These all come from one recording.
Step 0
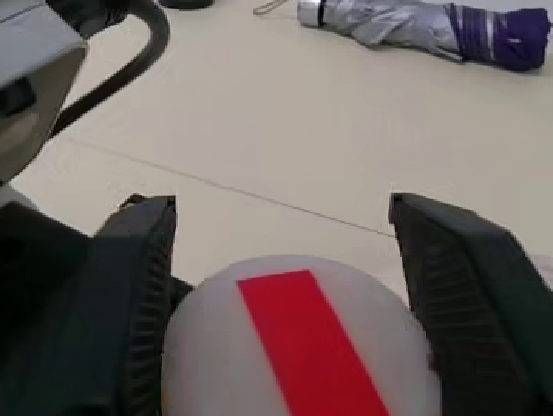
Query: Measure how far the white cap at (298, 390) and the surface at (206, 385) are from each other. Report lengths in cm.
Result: 1.2 centimetres
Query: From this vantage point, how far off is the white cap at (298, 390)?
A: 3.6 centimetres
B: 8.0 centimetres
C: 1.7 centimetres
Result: B
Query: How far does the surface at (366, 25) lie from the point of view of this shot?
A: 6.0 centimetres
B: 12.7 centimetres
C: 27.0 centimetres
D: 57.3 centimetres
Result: D
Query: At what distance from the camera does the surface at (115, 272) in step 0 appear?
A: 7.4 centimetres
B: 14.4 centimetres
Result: A
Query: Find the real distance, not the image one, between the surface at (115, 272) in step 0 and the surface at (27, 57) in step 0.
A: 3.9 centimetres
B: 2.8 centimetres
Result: A
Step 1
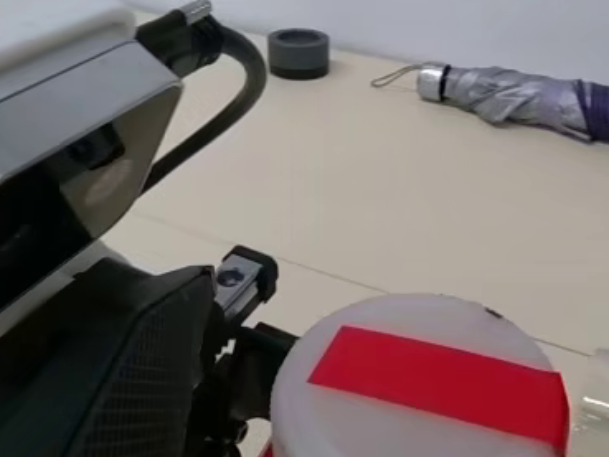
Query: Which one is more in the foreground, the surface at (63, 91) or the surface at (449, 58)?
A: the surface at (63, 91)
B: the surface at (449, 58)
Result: A
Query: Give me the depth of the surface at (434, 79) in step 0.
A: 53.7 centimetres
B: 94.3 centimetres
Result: A
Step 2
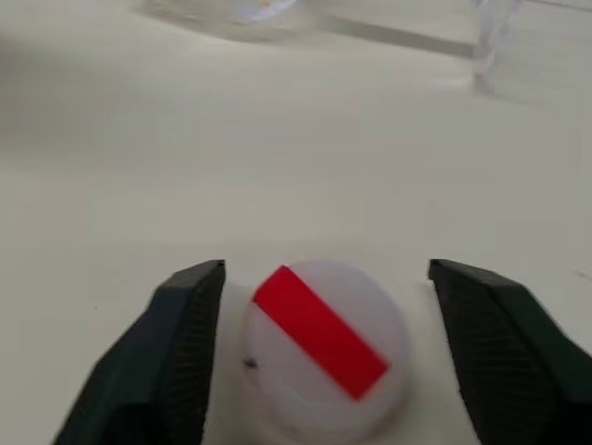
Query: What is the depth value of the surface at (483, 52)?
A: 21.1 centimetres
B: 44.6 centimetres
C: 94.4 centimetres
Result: A
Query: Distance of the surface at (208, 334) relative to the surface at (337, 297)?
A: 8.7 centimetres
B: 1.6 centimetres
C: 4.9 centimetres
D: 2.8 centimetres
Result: D
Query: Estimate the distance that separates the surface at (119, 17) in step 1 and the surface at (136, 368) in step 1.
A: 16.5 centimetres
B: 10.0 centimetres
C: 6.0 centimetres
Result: C
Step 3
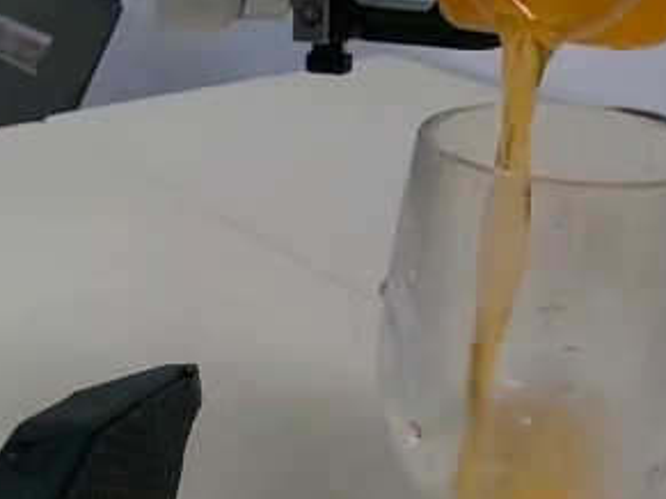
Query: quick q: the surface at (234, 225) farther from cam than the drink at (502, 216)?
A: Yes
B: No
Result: A
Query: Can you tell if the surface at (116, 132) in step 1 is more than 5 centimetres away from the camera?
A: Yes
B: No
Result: A
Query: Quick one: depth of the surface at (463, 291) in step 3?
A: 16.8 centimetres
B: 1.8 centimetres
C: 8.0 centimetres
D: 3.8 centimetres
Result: A
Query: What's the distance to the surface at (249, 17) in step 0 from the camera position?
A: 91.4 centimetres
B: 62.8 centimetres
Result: B
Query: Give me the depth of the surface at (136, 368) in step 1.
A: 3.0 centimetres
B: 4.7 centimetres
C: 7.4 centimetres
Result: C
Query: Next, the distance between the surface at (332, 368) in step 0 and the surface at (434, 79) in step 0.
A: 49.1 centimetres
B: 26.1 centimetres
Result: A
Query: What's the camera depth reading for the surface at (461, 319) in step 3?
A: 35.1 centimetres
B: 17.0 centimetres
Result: B
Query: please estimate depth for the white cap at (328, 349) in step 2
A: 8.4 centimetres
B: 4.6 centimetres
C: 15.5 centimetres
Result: A
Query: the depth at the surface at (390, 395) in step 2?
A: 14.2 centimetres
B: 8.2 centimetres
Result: B
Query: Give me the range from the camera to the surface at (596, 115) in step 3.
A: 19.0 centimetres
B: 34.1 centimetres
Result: A
